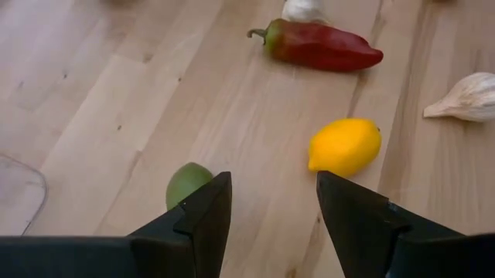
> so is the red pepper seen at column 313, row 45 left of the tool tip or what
no
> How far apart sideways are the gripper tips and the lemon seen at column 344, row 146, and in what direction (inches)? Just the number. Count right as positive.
2.7
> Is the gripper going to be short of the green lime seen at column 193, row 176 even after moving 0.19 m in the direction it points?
no
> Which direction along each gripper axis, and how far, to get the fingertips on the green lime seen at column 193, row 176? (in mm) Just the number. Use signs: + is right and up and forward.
-58, -46, 95
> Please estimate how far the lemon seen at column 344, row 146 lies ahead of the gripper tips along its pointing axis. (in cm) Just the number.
10.0
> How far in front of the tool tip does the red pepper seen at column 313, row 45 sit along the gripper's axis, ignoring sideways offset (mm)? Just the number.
184
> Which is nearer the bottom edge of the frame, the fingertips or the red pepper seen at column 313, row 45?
the fingertips
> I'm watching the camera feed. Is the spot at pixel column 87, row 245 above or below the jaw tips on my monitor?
below
